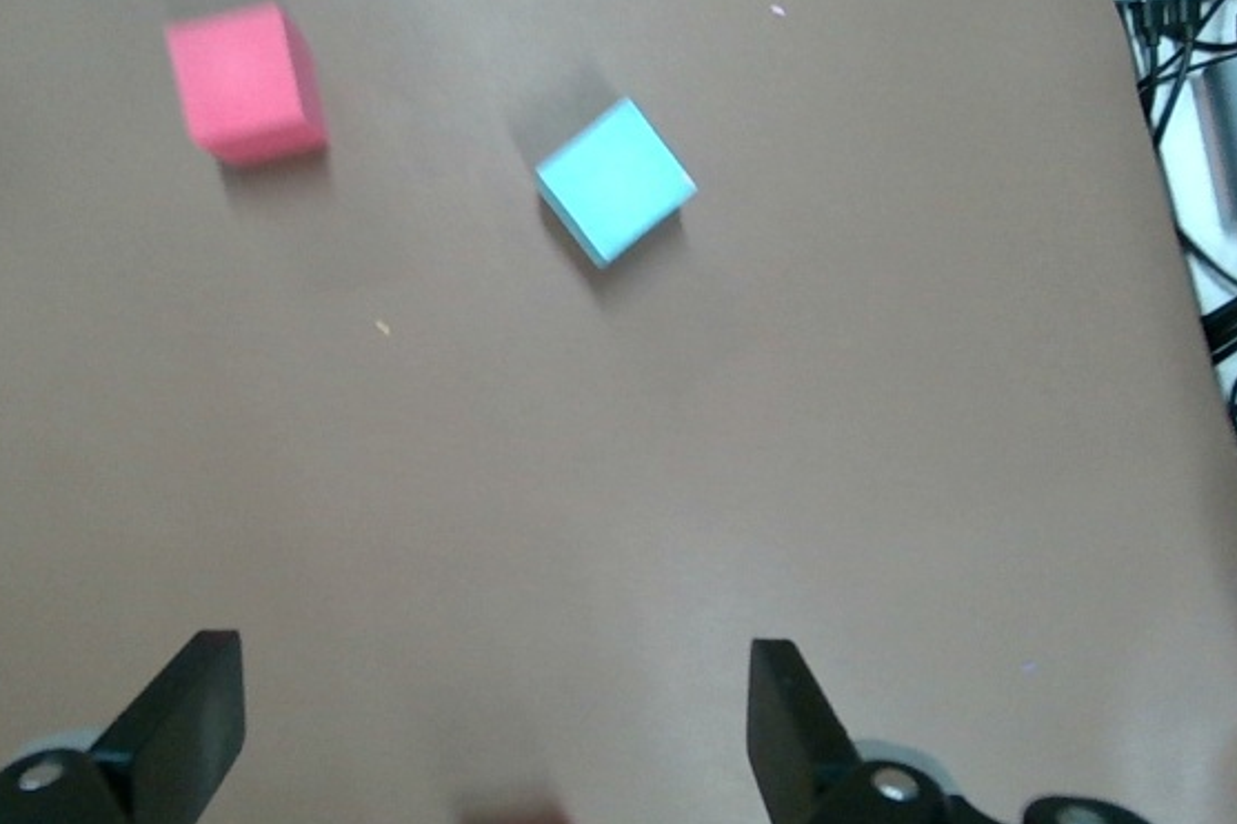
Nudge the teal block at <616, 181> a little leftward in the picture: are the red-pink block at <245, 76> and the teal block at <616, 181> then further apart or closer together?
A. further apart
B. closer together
B
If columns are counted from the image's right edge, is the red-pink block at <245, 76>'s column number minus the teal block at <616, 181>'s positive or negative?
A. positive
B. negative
A
